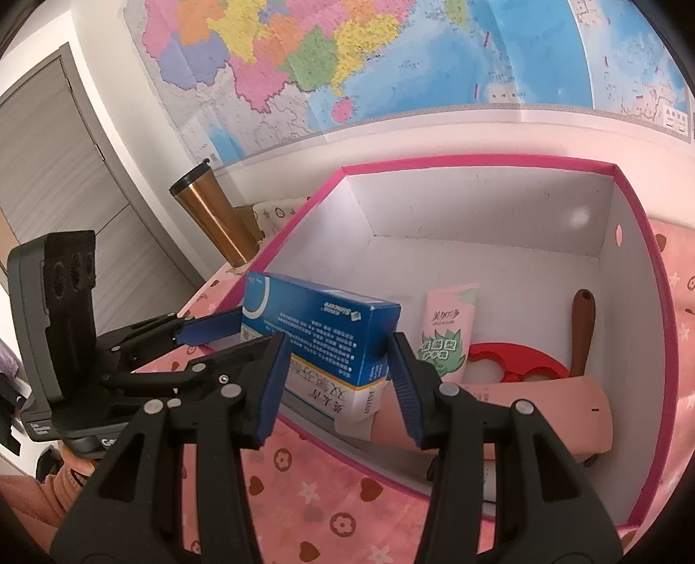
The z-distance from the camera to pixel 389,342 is 11.1 cm.
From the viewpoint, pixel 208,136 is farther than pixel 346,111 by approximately 19.3 cm.
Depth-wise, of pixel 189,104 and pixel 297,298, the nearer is pixel 297,298.
